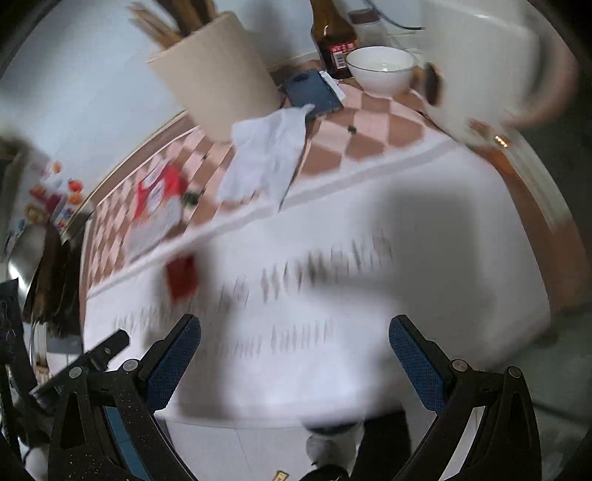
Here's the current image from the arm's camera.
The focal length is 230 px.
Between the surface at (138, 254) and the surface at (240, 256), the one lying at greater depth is the surface at (138, 254).
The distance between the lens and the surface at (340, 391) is 17.5 cm.
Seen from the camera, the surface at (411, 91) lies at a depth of 24.5 cm.
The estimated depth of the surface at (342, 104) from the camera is 27.9 cm.
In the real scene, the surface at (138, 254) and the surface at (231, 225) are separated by 19.9 cm, point to point.
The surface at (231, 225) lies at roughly 27.2 cm from the camera.
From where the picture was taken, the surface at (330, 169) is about 25.0 cm away.
